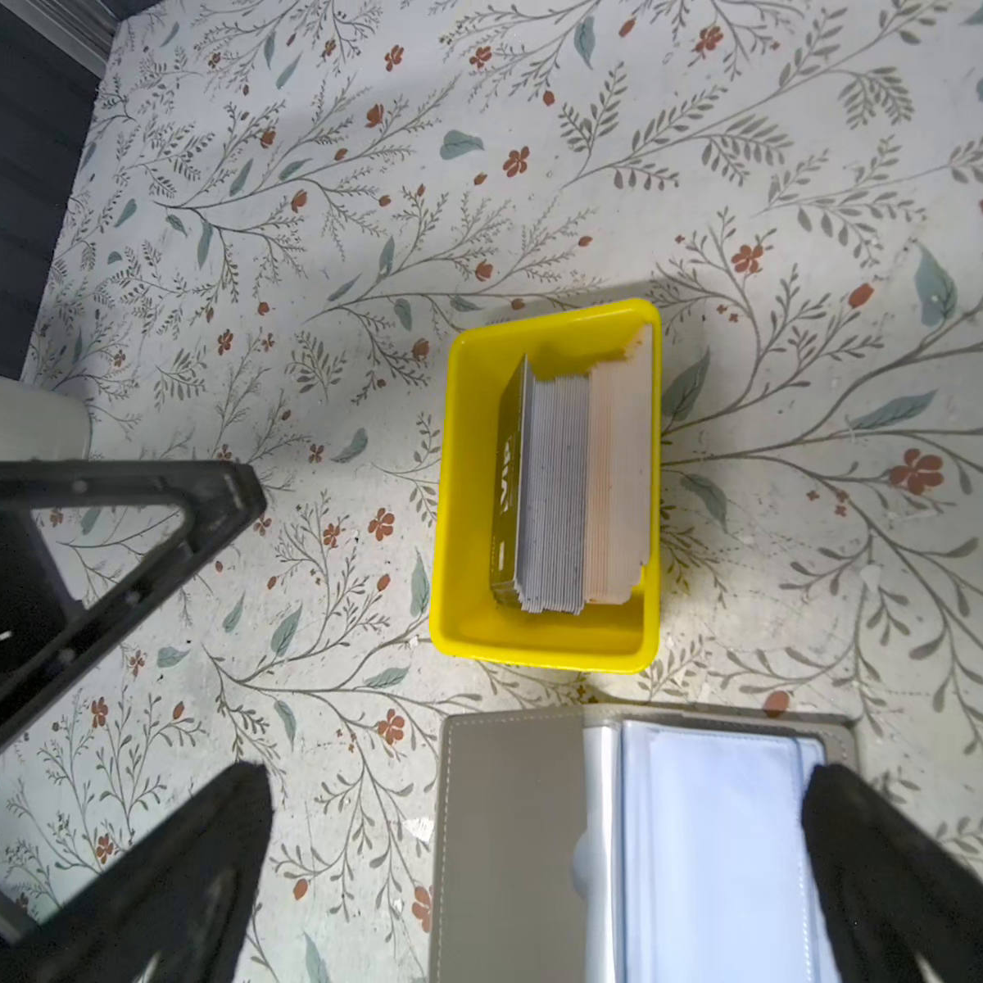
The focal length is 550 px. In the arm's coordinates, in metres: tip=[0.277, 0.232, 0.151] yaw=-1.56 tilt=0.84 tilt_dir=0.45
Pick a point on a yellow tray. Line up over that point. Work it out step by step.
Yellow tray: pixel (477, 629)
Where the gripper would land: (688, 706)
Error right in the picture ≈ -0.078 m
Error up in the picture ≈ 0.029 m
Picture right, in the arm's axes = (cos(yaw), sin(yaw)) = (cos(-1.56), sin(-1.56)) = (0.011, -1.000)
Picture up, in the arm's axes = (-sin(yaw), cos(yaw)) = (1.000, 0.011)
Move = error right · picture right + error up · picture up = -0.078 · (0.011, -1.000) + 0.029 · (1.000, 0.011) = (0.028, 0.078) m
New position = tip + move = (0.277, 0.232) + (0.028, 0.078) = (0.305, 0.310) m
Length of the move = √(0.028² + 0.078²) = 0.083 m
Already lined up (within 0.02 m)? 0.083 ≥ 0.02, so no
